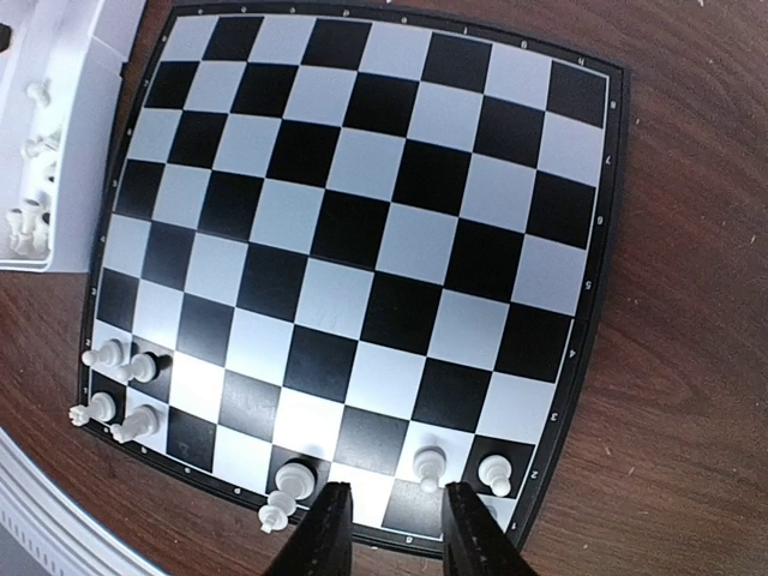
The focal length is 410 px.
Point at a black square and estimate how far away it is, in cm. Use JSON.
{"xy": [433, 171], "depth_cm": 18.2}
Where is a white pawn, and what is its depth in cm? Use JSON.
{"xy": [100, 408], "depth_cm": 18.7}
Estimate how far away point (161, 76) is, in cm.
19.4
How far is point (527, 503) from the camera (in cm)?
18.0
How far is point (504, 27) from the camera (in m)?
0.178
